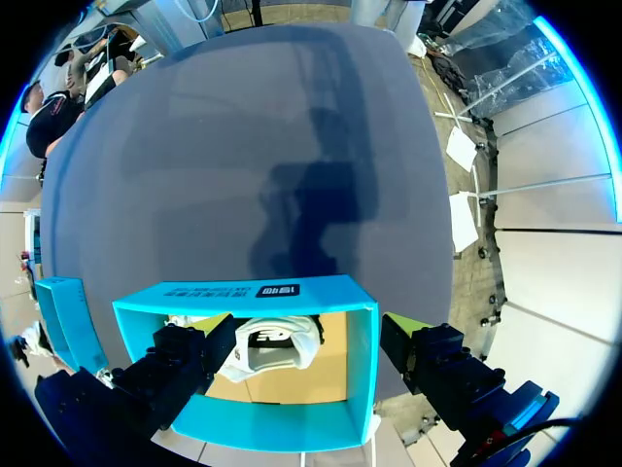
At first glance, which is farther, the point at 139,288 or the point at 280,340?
the point at 139,288

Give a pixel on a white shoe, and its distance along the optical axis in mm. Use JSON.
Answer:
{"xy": [276, 351], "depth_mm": 274}

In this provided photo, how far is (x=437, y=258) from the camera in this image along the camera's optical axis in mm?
349

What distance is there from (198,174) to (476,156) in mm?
1802

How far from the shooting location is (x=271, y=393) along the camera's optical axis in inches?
13.34

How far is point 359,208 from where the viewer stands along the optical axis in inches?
13.37

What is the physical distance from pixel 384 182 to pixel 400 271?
0.16m

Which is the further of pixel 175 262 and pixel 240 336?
pixel 175 262

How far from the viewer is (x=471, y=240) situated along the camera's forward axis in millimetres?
1138

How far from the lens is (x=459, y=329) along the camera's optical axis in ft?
3.86

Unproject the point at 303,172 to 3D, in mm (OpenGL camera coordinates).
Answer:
(-10, 110, -334)

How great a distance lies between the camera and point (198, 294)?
0.848ft

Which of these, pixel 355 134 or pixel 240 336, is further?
pixel 355 134

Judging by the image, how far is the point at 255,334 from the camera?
29.2 cm

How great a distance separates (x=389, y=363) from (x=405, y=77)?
2.122 ft

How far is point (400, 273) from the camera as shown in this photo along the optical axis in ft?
1.14

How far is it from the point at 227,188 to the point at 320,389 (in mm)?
434

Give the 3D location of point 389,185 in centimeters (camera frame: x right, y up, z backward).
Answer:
(14.3, 9.4, -34.1)
